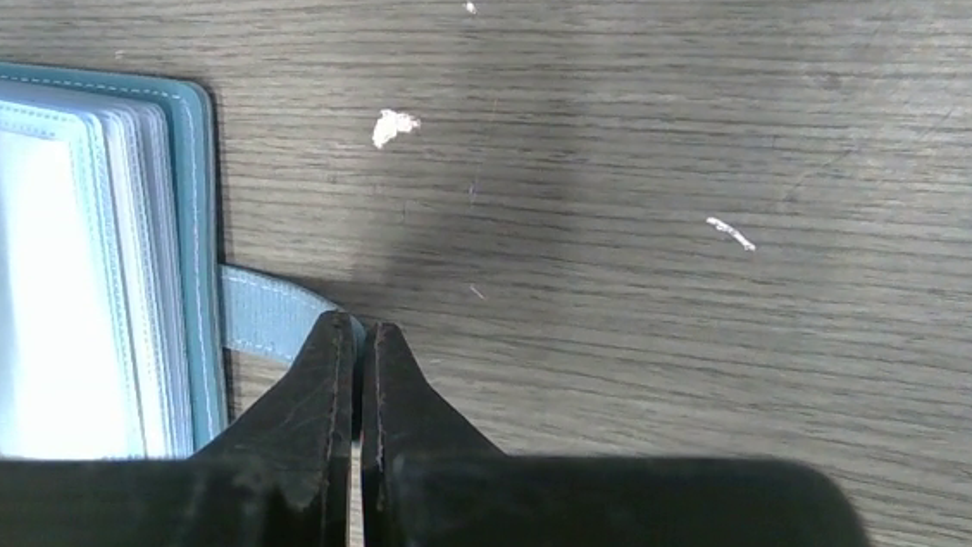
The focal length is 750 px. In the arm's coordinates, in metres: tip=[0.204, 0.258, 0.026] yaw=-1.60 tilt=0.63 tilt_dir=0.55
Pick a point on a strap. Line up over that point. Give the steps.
Strap: pixel (273, 311)
Going straight down, the gripper lands at: (386, 310)
Error right in the picture ≈ -0.027 m
Error up in the picture ≈ -0.004 m
Picture right, in the arm's axes = (cos(yaw), sin(yaw)) = (cos(-1.60), sin(-1.60)) = (-0.029, -1.000)
Picture up, in the arm's axes = (-sin(yaw), cos(yaw)) = (1.000, -0.029)
Move = error right × picture right + error up × picture up = -0.027 × (-0.029, -1.000) + (-0.004) × (1.000, -0.029) = (-0.003, 0.027) m
New position = tip + move = (0.204, 0.258) + (-0.003, 0.027) = (0.201, 0.285) m
Distance to move = √((-0.003)² + 0.027²) = 0.027 m
Already lined up (within 0.02 m)? 0.027 ≥ 0.02, so no
